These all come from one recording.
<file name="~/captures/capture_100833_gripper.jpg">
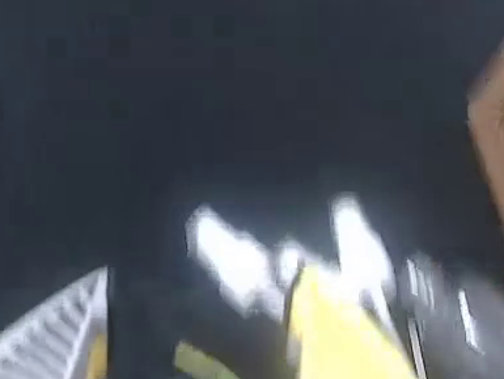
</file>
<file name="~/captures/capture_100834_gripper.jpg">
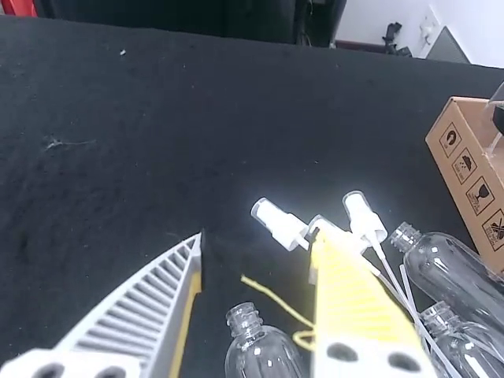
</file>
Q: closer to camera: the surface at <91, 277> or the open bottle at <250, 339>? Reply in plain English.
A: In the depth comparison of the surface at <91, 277> and the open bottle at <250, 339>, the closer one is the open bottle at <250, 339>.
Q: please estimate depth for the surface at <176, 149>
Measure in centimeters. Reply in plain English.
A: The surface at <176, 149> sits 32.2 cm from the camera.
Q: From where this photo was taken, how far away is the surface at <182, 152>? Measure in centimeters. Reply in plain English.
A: The surface at <182, 152> sits 32.2 cm from the camera.
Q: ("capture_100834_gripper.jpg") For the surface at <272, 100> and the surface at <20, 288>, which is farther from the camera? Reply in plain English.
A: Out of the surface at <272, 100> and the surface at <20, 288>, the one further from the camera is the surface at <272, 100>.
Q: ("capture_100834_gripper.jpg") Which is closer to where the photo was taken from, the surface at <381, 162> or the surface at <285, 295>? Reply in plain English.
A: Of the surface at <381, 162> and the surface at <285, 295>, the one in front from the camera's view is the surface at <285, 295>.
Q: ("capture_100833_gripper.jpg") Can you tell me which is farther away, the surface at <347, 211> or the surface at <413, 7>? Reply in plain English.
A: Of the two, the surface at <347, 211> and the surface at <413, 7>, the farther is the surface at <413, 7>.
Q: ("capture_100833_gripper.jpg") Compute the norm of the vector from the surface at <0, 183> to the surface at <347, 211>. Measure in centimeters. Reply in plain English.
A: The vector from the surface at <0, 183> to the surface at <347, 211> has a length of 18.6 cm.
